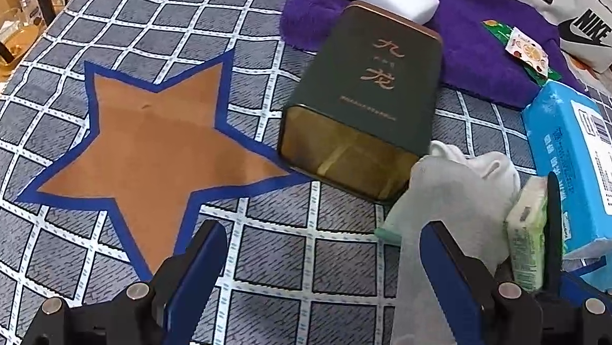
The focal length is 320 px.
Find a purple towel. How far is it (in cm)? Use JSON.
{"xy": [482, 44], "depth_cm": 34.2}
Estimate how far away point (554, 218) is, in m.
0.168
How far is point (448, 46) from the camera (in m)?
0.312
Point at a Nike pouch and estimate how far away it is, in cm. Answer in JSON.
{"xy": [582, 12], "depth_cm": 36.2}
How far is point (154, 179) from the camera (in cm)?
17.9
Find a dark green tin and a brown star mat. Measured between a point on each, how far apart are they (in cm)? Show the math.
Dark green tin: pixel (371, 97), depth ≈ 17.0 cm
Brown star mat: pixel (155, 144), depth ≈ 19.1 cm
Gap across the image ≈ 13.7 cm
Depth gap = 19.1 - 17.0 = 2.1 cm
Distance = √(gap across the image² + depth gap²) = √(13.7² + 2.1²) = 13.9 cm
